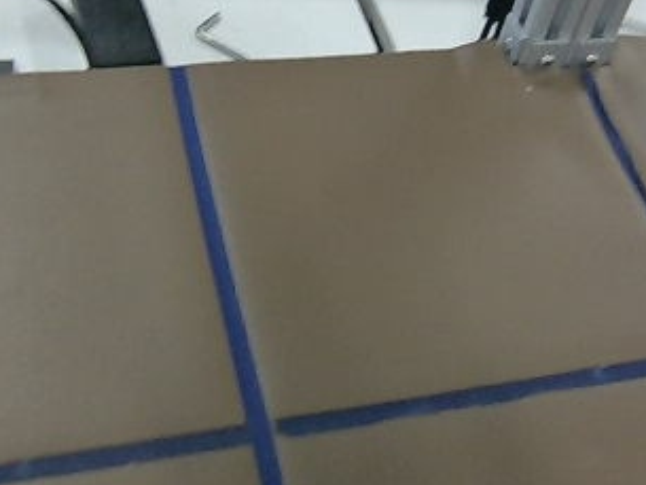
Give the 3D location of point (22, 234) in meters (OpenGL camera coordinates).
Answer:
(-0.137, 0.004, -0.455)

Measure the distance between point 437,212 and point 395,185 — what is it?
2.6cm

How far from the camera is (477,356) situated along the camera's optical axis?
0.45 meters

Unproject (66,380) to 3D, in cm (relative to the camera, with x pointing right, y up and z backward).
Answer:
(-10.8, -5.8, -42.2)

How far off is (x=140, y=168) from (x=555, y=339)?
0.21 metres

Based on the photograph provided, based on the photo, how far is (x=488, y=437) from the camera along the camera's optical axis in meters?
0.43

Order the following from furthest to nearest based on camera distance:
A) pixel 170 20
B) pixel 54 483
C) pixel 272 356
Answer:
1. pixel 170 20
2. pixel 272 356
3. pixel 54 483

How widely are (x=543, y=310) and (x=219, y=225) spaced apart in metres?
0.16

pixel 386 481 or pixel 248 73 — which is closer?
pixel 386 481

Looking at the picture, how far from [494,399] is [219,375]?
0.12 metres

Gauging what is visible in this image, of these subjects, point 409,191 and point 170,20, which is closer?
point 409,191

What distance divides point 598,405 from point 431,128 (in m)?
0.17

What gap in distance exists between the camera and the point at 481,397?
0.44 metres

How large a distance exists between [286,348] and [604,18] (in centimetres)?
26.7

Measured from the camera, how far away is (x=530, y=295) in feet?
1.53

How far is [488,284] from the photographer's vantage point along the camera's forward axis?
46.7cm

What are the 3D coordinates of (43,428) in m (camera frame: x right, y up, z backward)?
(-0.114, -0.076, -0.410)

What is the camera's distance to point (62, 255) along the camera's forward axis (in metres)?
0.45

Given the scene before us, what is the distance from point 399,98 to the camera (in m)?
0.52

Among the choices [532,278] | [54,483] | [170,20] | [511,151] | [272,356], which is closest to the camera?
[54,483]

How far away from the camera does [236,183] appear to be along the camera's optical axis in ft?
1.58

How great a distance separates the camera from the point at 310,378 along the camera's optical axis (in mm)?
434

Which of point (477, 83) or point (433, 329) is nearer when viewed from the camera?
point (433, 329)
